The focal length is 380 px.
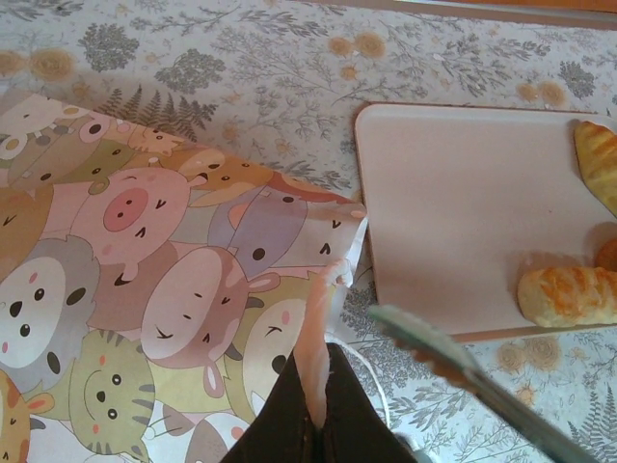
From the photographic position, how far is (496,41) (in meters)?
0.515

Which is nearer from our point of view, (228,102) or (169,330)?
(169,330)

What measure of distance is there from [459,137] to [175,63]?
33.7 centimetres

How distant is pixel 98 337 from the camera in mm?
201

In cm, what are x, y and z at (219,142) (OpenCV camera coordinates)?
(-9.3, -9.2, 39.2)

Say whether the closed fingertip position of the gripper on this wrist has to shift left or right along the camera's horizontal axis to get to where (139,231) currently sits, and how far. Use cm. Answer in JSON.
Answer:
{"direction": "left", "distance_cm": 10.3}

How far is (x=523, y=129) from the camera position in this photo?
1.558 ft

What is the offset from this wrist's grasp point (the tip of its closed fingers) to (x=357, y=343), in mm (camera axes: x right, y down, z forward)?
(44, 75, 262)

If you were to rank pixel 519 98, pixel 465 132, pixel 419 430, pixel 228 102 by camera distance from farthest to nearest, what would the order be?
pixel 519 98 > pixel 465 132 > pixel 228 102 > pixel 419 430

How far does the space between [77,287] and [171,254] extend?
0.060 meters

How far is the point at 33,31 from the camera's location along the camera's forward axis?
15.26 inches

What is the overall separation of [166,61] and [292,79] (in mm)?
139

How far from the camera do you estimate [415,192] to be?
0.417 m

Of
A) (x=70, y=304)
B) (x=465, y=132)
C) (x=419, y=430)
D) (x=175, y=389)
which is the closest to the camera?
(x=175, y=389)

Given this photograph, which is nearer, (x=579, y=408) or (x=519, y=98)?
(x=579, y=408)

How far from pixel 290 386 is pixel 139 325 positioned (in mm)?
157

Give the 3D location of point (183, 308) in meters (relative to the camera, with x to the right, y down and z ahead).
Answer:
(-0.065, 0.041, 0.196)

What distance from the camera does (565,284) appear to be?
0.367 m

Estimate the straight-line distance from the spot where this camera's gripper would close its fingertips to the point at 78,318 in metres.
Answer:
0.173

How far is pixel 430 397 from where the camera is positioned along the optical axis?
0.356 meters

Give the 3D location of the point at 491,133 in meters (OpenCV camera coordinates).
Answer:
(0.226, -0.120, 0.463)

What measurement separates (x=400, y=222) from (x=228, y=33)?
0.964 ft

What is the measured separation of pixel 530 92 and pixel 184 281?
1.693 ft

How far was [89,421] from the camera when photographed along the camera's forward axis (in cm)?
19.9

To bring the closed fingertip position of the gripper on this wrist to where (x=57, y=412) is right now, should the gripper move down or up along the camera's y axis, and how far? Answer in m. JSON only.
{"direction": "down", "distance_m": 0.067}

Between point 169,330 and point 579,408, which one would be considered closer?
point 169,330

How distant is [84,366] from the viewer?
20.1 centimetres
